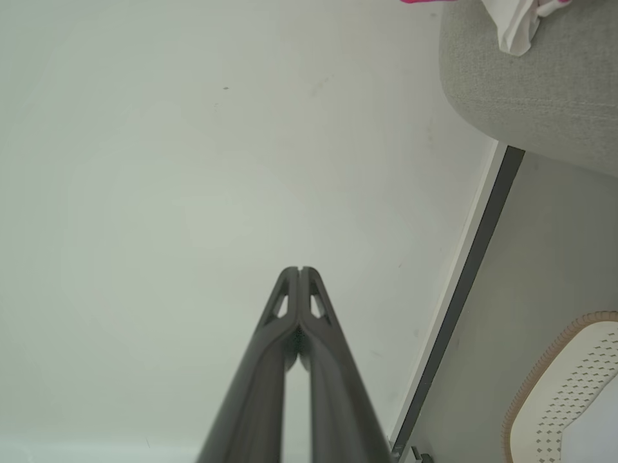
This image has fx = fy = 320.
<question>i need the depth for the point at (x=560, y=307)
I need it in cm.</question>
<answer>54.1 centimetres</answer>
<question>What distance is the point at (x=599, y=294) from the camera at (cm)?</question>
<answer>47.3 centimetres</answer>
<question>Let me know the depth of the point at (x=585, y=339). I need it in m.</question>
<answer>0.345 metres</answer>
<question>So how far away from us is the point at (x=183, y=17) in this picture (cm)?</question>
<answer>52.8 centimetres</answer>
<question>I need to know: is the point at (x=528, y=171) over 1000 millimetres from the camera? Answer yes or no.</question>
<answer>No</answer>
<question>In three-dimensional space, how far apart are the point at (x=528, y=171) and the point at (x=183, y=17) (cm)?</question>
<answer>70.4 centimetres</answer>
